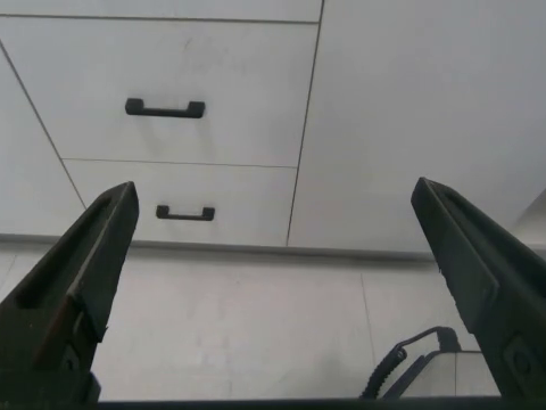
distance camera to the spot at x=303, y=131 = 53.0 centimetres
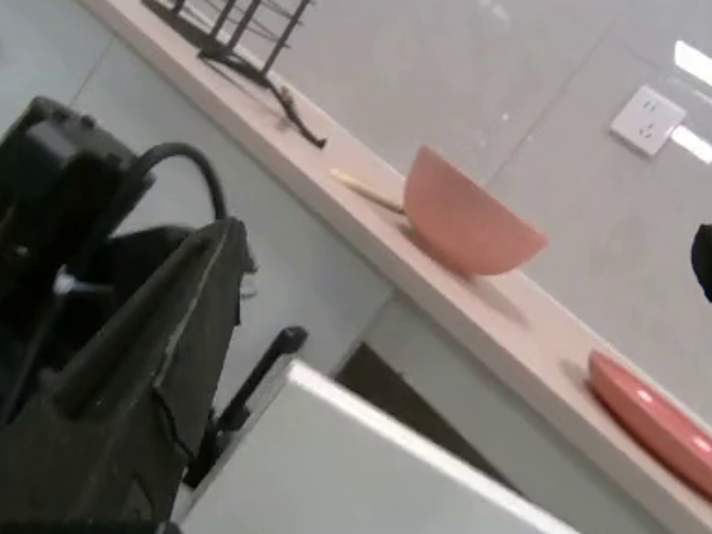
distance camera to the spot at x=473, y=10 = 107.4 centimetres
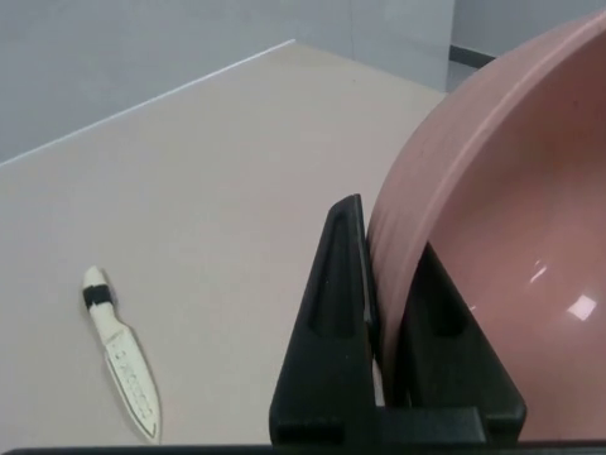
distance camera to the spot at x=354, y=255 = 9.3 centimetres
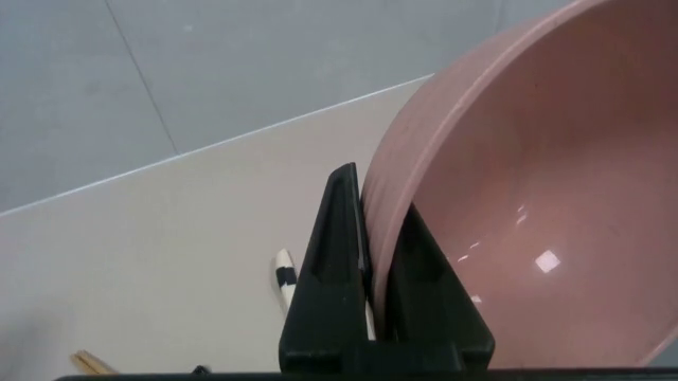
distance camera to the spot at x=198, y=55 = 57.9 centimetres
